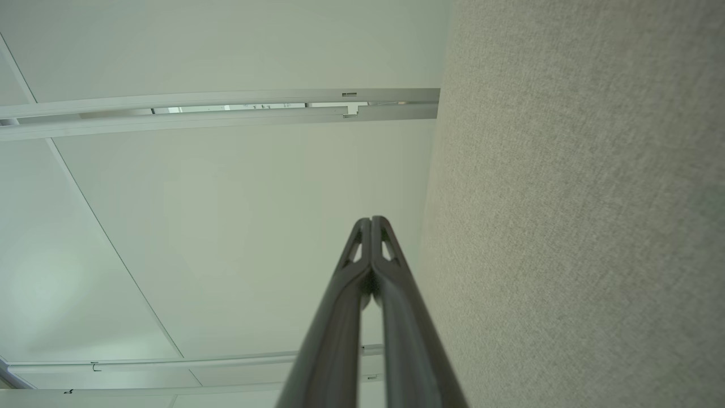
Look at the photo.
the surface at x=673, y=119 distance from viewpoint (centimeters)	10.2
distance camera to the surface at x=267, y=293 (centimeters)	94.7
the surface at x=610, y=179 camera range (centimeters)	13.0
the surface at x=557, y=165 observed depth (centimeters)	16.2
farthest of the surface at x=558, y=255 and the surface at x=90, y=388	surface at x=90, y=388
